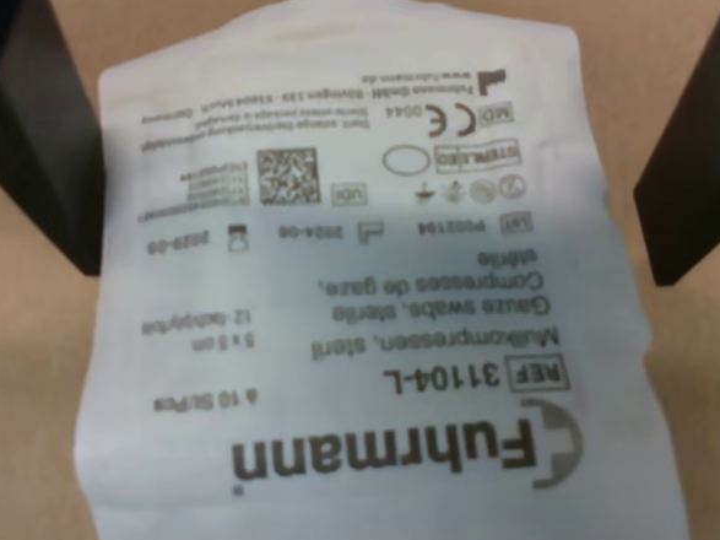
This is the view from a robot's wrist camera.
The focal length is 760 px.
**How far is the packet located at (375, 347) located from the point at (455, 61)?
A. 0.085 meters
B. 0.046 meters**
B

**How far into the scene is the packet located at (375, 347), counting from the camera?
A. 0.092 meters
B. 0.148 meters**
A

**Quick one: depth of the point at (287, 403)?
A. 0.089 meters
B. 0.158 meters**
A

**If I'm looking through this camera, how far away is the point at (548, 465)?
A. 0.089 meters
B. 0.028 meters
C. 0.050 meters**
A

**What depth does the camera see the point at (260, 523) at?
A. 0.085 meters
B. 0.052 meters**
A

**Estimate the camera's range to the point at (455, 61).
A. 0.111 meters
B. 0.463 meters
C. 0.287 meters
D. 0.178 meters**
A

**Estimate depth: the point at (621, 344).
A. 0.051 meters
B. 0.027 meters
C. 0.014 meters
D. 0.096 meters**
D

